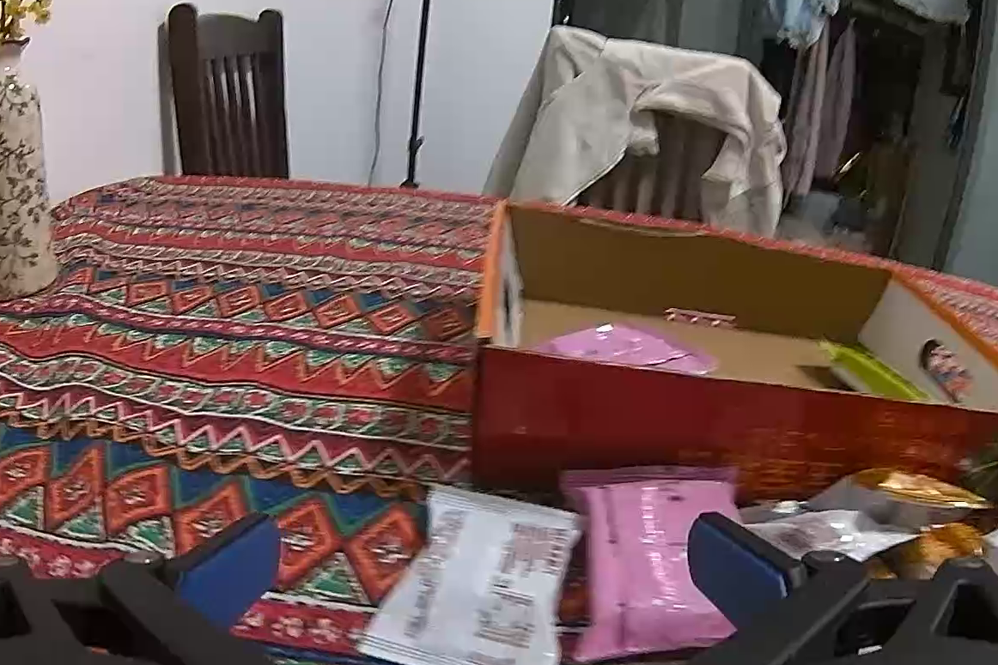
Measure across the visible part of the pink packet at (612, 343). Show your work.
Real size ~ 9.4 cm
Edges: (558, 336), (712, 357)
Apparent size = sqrt((712 - 558)**2 + (357 - 336)**2) = 155 px
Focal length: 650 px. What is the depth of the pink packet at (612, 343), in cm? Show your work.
Distance from the camera = focal length * real size / apparent size = 650 * 9.4 / 155 = 39.4 cm
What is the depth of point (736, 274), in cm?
45.2
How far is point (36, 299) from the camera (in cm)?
39.3
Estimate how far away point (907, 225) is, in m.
3.242
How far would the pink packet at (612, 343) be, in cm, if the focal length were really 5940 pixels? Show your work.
Distance from the camera = focal length * real size / apparent size = 5940 * 9.4 / 155 = 360.2 cm
